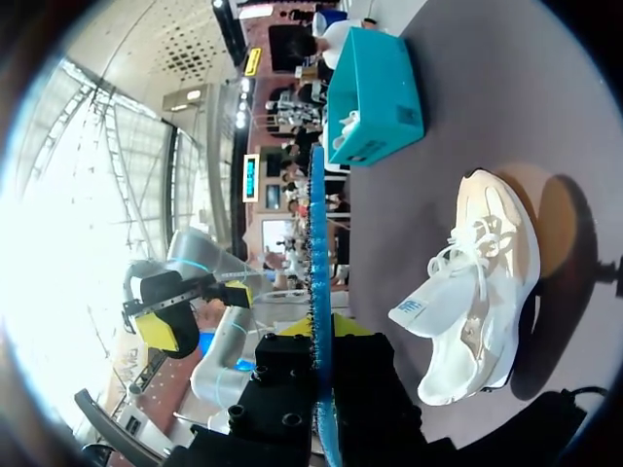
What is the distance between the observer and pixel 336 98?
63.7cm

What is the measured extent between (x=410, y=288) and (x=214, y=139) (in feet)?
21.111

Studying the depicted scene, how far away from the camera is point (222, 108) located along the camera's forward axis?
4.622 m

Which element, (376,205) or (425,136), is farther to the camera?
(376,205)

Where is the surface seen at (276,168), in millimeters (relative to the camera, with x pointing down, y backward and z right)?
(-1952, -5335, -1340)

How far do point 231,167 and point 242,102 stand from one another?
2.056 m

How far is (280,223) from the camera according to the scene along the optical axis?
5.471 meters

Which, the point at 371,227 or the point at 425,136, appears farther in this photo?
the point at 371,227

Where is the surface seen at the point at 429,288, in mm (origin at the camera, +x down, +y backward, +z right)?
(46, -171, 98)

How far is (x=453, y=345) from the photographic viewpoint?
0.634 ft

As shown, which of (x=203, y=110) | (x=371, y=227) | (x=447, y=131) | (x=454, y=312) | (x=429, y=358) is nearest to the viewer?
(x=454, y=312)

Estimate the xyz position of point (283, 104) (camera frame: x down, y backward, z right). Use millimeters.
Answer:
(-2989, -3773, -923)

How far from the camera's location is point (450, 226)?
0.302 metres

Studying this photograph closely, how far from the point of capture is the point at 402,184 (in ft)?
1.503

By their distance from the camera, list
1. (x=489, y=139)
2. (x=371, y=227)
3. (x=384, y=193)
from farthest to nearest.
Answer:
1. (x=371, y=227)
2. (x=384, y=193)
3. (x=489, y=139)

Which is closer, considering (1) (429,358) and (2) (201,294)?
(2) (201,294)

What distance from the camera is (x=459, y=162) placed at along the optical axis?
259mm

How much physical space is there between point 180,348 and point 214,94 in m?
6.913

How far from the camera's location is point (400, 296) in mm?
482

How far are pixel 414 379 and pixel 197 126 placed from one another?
6987mm

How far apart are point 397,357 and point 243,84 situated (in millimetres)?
6875

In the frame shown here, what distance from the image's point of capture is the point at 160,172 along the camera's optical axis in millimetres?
4256

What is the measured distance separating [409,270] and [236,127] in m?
6.293
